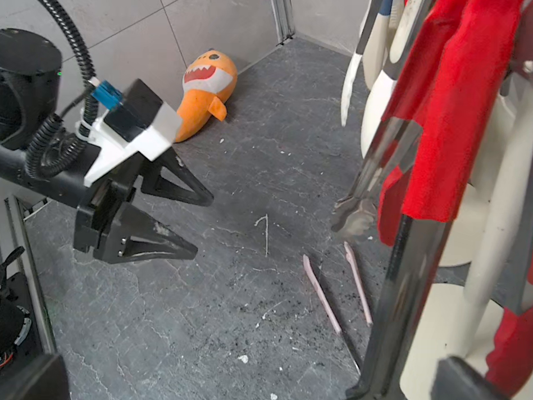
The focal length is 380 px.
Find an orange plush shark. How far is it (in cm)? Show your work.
Location: (209, 81)
Opposite edges: (202, 127), (214, 50)
Span in pixels = √((214 − 202)² + (127 − 50)²) = 78 px
Actual span ≈ 14.9 cm
Depth = focal length × actual span / span in pixels = 380 × 14.9 / 78 = 72.6 cm
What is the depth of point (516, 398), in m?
0.353
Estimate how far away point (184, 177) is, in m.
0.363
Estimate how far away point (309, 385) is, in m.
0.407
